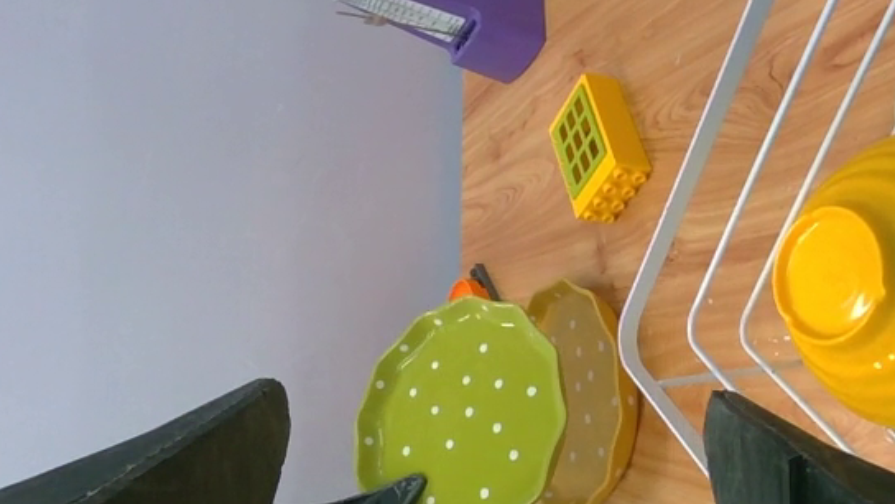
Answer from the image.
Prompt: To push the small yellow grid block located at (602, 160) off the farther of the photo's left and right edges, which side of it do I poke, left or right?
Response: right

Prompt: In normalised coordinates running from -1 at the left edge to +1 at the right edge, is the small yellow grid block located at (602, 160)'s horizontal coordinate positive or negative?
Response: positive

